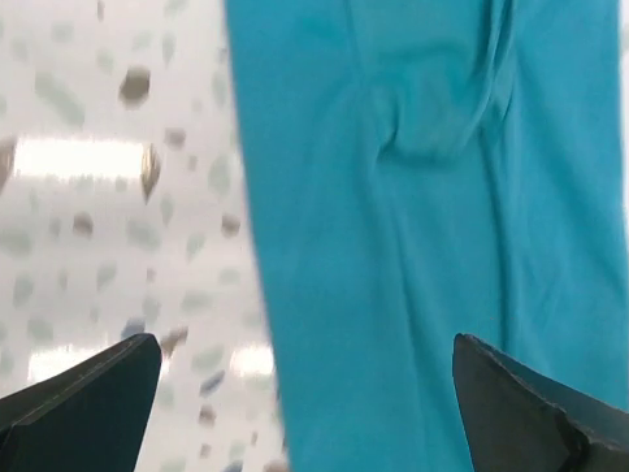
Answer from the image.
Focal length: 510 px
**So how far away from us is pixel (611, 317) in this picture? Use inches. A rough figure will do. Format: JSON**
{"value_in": 13}

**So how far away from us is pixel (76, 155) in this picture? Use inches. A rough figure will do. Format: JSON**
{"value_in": 11}

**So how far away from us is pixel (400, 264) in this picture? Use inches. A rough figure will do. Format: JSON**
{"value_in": 12}

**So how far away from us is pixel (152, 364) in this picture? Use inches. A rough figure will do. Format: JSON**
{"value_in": 6}

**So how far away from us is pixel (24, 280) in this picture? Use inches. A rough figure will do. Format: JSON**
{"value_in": 11}

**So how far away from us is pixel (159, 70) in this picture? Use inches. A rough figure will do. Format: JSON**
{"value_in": 11}

